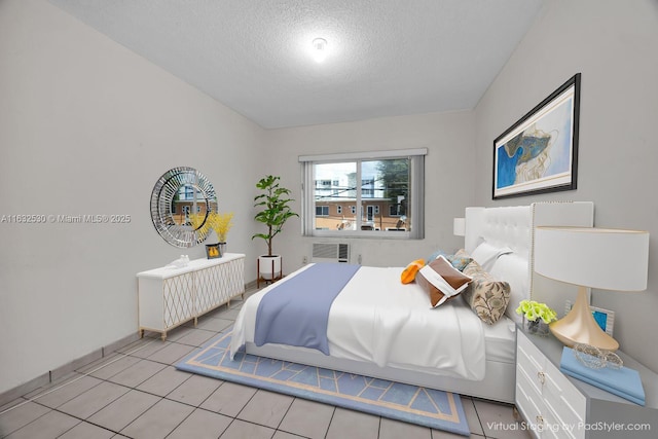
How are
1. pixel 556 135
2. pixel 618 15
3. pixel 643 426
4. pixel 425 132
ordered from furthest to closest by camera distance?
pixel 425 132
pixel 556 135
pixel 618 15
pixel 643 426

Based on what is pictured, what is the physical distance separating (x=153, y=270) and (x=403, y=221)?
11.4ft

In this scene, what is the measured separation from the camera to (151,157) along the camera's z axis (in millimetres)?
2611

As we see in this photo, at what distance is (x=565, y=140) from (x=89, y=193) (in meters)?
3.61

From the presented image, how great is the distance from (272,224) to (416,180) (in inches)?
97.3

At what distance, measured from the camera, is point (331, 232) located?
177 inches

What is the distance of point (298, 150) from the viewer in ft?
14.8

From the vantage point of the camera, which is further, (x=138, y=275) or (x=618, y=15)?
(x=138, y=275)

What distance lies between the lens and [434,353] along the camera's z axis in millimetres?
1621

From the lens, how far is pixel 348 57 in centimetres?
246

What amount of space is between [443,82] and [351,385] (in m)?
3.27

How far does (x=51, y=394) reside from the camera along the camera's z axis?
1726mm

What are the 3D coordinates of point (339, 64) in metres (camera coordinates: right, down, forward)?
(0.11, -1.61, 2.59)

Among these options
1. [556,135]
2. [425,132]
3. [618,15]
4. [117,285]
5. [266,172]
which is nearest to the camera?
[618,15]

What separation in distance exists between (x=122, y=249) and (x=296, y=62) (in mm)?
2494

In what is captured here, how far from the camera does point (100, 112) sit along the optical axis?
2.16 metres

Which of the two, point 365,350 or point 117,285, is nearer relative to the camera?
point 365,350

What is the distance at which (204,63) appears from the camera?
260 centimetres

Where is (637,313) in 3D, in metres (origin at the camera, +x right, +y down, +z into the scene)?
(1.39, 0.42, 1.12)

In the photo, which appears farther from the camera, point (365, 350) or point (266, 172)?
point (266, 172)

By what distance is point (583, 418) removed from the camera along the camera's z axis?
0.91 metres

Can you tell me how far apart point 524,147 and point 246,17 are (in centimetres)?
255

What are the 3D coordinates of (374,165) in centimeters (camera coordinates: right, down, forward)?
(78, -93, 429)
